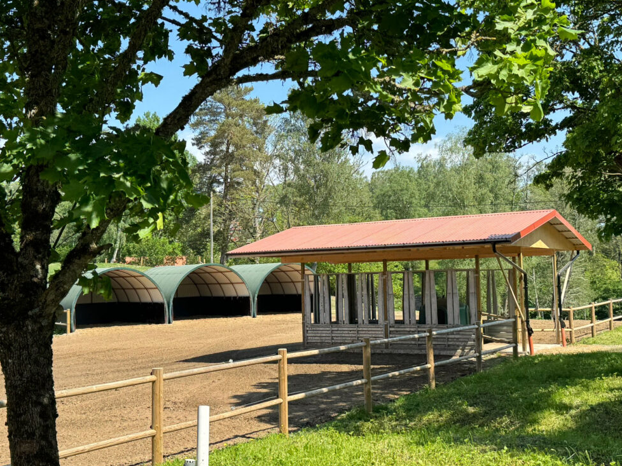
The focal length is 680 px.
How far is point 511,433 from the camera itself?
8171mm

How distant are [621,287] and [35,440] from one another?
42428mm

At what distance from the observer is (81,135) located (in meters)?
3.51

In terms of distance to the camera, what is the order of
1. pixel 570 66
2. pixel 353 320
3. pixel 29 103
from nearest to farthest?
pixel 29 103 → pixel 570 66 → pixel 353 320

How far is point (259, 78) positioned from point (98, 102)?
116 centimetres

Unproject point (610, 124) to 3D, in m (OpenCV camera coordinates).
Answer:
(4.45, -1.62, 10.02)

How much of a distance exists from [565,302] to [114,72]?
43.0m

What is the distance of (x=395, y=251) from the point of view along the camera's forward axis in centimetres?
1784

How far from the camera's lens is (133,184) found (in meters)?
3.20

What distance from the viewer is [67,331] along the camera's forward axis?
28515 millimetres

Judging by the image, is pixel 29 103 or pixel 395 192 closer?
pixel 29 103

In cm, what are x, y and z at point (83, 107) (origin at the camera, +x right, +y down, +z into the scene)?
(-167, -92, 505)

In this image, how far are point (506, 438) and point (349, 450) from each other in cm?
186

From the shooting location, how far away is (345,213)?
49028mm

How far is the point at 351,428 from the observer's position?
8.91 meters

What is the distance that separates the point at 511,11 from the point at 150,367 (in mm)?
14679

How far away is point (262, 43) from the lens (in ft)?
15.3

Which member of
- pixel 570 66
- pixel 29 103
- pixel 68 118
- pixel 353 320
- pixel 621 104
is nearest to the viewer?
pixel 68 118

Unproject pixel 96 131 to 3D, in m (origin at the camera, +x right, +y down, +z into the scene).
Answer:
(-1.09, -0.51, 3.49)

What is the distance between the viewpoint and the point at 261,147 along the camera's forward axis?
5561 centimetres

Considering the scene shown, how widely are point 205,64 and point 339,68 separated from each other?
2301mm

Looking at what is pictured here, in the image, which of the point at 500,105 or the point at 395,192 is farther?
the point at 395,192

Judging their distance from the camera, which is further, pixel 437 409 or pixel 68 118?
pixel 437 409
